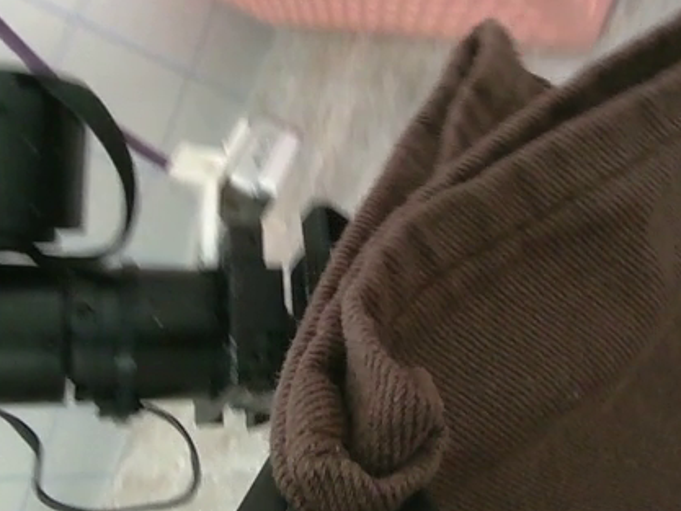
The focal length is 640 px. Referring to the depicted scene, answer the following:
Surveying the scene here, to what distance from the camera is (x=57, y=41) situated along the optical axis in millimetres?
437

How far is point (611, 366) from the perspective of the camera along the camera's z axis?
0.126 m

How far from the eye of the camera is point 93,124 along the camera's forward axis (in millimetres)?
245

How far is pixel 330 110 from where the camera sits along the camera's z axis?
1.393ft

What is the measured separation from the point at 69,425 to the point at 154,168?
224mm

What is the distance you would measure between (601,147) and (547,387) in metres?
0.045

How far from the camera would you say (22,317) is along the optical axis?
0.227 metres

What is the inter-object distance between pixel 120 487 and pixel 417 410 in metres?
0.475

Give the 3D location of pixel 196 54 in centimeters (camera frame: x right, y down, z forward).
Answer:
(-11.5, -16.1, 51.0)

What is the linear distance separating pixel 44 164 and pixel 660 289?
20.4 cm

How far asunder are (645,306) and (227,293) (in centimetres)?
15.9

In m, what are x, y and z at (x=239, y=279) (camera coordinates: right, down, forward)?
(-0.038, 0.009, 0.243)

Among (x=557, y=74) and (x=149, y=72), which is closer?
(x=557, y=74)

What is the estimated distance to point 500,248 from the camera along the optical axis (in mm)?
115

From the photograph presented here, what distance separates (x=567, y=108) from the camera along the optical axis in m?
0.128

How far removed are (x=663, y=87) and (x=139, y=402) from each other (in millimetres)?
208

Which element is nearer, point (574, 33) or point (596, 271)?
point (596, 271)

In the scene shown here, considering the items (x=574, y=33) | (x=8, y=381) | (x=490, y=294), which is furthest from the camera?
(x=574, y=33)

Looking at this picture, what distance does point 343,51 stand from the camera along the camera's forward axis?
1.405 ft

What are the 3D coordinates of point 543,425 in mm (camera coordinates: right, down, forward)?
(39, 33, 125)

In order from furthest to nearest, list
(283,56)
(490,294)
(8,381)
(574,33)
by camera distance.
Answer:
(283,56)
(574,33)
(8,381)
(490,294)

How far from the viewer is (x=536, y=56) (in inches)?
12.99

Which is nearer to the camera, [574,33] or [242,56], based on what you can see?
[574,33]
